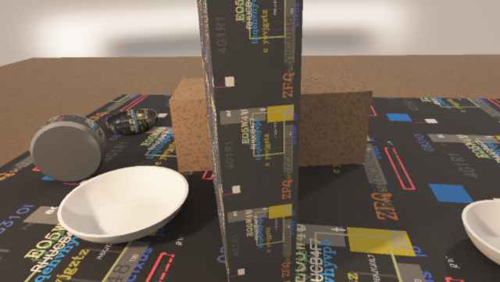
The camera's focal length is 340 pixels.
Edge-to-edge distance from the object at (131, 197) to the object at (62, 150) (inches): 1.7
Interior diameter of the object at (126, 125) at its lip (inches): 3.4
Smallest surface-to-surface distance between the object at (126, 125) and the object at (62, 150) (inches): 4.0
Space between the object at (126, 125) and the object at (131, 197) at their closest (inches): 6.7
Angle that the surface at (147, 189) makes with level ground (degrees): 34
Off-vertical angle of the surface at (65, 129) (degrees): 2
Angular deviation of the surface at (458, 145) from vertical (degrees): 90
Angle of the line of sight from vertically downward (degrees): 66
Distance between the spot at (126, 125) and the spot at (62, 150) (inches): 7.7
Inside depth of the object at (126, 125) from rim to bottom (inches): 0.6
